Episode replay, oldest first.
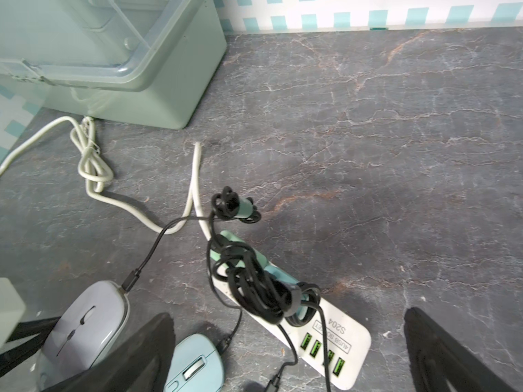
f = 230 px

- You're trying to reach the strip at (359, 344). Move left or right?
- right
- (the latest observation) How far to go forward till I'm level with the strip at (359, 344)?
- 6.3 centimetres
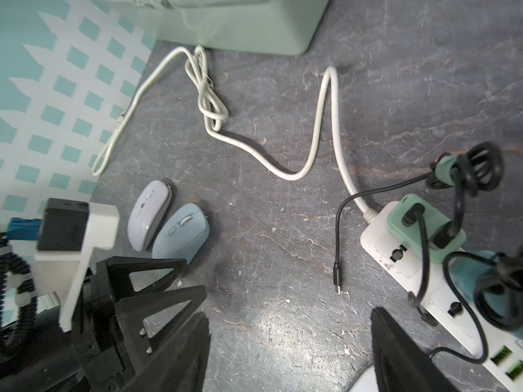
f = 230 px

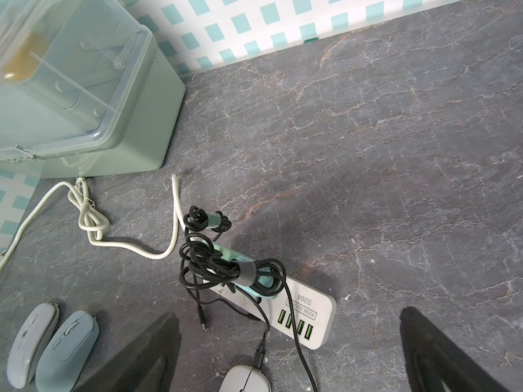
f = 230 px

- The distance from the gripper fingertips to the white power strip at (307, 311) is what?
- 15.9 centimetres
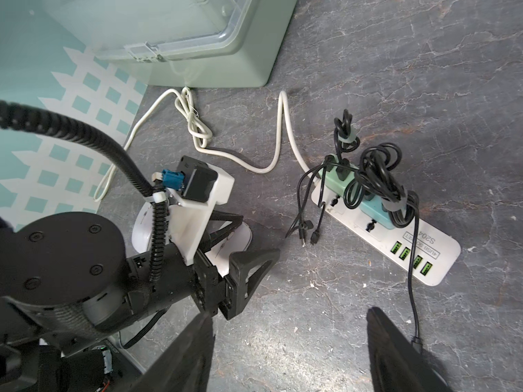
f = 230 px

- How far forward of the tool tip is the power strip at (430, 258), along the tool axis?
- 11.8 centimetres
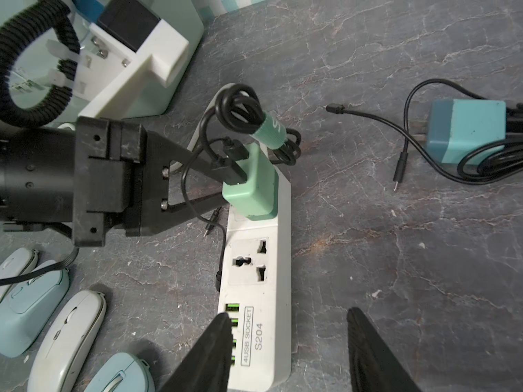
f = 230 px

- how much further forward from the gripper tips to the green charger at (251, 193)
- 8.0 centimetres
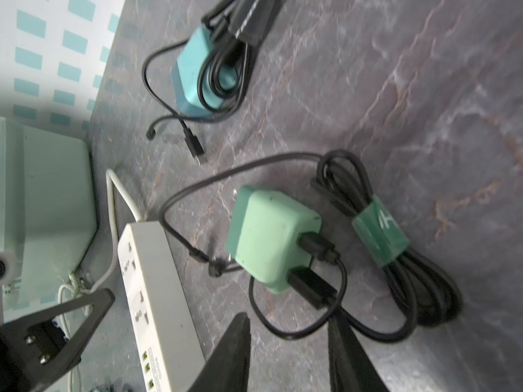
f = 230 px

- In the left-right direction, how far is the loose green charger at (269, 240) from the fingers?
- left 1.0 centimetres
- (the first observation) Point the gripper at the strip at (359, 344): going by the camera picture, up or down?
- down
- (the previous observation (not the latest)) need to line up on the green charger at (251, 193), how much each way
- left 2.5 centimetres, up 2.1 centimetres
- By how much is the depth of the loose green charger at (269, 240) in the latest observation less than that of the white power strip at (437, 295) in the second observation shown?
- 5.5 centimetres
